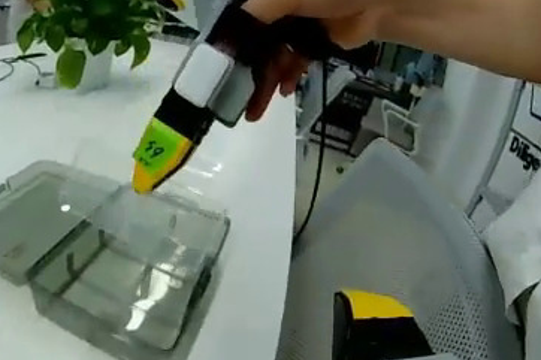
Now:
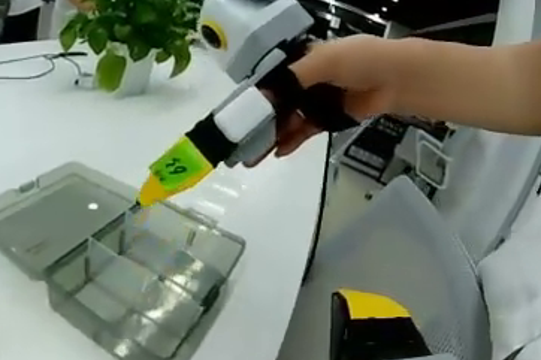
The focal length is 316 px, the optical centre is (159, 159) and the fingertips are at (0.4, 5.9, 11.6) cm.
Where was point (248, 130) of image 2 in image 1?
[213, 88]
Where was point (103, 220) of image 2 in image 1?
[80, 215]
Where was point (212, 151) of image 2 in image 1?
[185, 125]
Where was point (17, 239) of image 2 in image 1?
out of view
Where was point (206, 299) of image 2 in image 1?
[199, 284]
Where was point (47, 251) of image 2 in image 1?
[25, 254]
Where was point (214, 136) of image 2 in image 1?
[181, 107]
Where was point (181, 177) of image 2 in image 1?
[162, 158]
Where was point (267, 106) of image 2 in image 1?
[226, 59]
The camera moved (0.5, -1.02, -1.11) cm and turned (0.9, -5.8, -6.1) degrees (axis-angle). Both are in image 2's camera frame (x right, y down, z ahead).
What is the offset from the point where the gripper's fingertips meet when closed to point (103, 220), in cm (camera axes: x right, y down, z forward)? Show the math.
Same point in image 1: (80, 215)
Lens distortion: small
Without the rotation = (80, 215) rotated by (-0.9, 5.8, 6.1) degrees = (107, 212)
Shift in y = 212 − 220 = -8 px, too small to triangulate
Estimated depth ≈ 31.5 cm
Right of the camera ≈ -5.7 cm
Down from the camera ≈ 6.2 cm
From the fingertips = (right, down, depth) − fingertips = (-5.7, 6.2, 31.5) − (0.4, 5.9, 11.6) = (-6.1, 0.3, 19.9) cm
Between the fingers? no
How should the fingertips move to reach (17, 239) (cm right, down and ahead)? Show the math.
Same point in image 1: out of view, so can't triangulate
Estimated depth ≈ 26.2 cm
Right of the camera ≈ -13.1 cm
Down from the camera ≈ 7.3 cm
From the fingertips = (right, down, depth) − fingertips = (-13.1, 7.3, 26.2) − (0.4, 5.9, 11.6) = (-13.5, 1.4, 14.6) cm
Between the fingers? no
